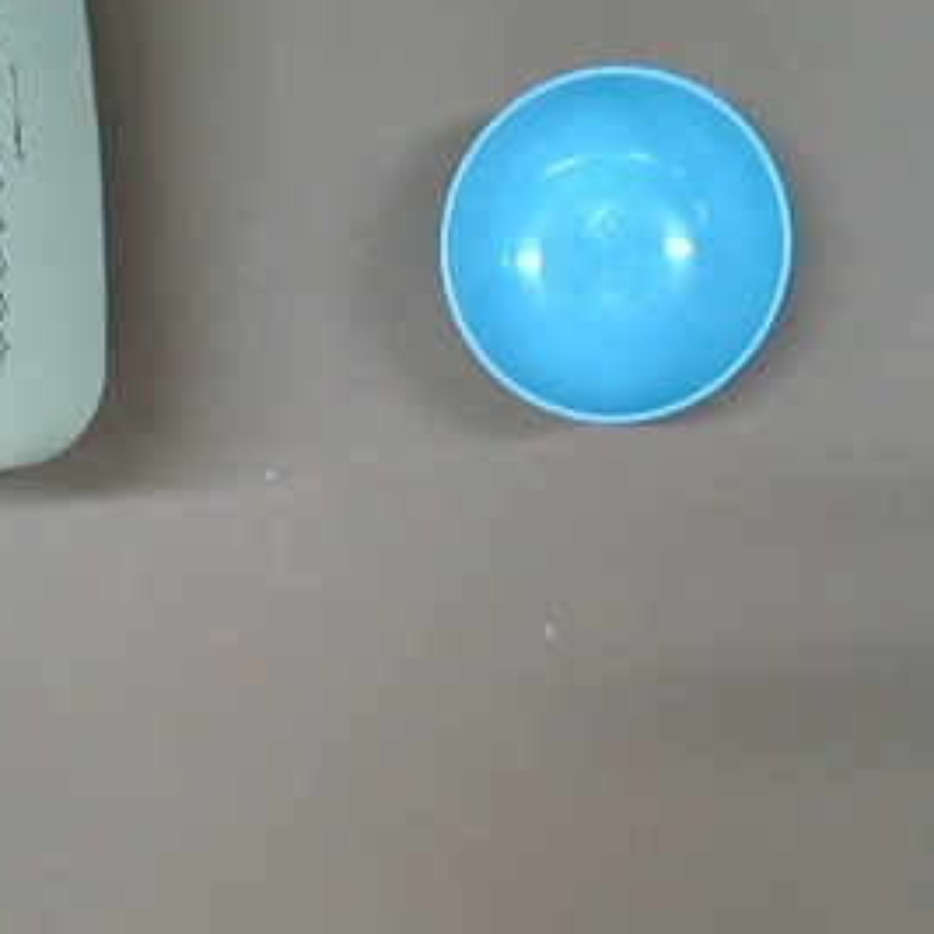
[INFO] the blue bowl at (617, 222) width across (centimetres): 13.8
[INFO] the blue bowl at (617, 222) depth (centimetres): 56.1
